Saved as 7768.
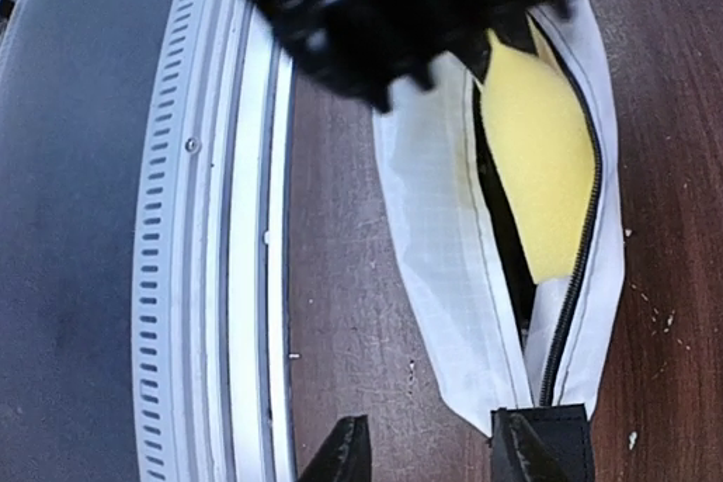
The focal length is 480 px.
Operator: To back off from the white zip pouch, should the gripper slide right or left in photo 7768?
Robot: left
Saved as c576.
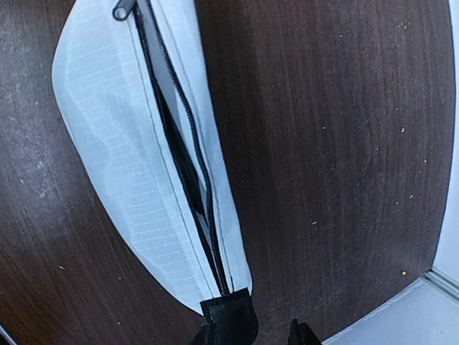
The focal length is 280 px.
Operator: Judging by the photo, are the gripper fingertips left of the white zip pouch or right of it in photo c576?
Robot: right
